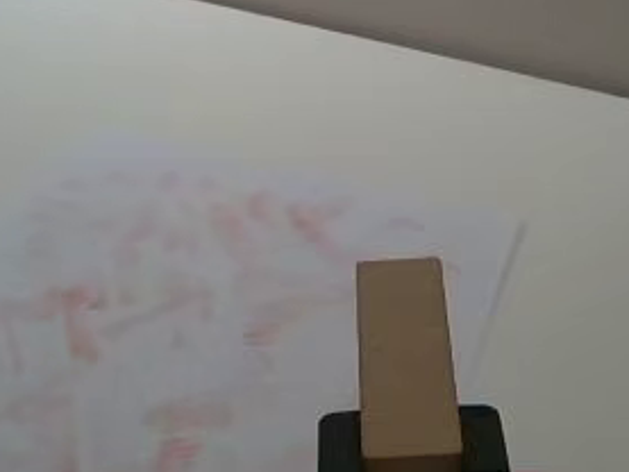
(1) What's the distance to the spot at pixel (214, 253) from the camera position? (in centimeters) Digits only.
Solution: 36.2
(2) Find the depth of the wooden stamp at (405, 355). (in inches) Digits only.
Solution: 6.7
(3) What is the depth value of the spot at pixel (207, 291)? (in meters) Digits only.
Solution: 0.342
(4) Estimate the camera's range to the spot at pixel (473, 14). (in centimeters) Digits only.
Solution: 52.4
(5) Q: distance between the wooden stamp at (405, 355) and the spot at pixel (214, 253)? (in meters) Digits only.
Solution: 0.202
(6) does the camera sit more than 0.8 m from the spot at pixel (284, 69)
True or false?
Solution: false
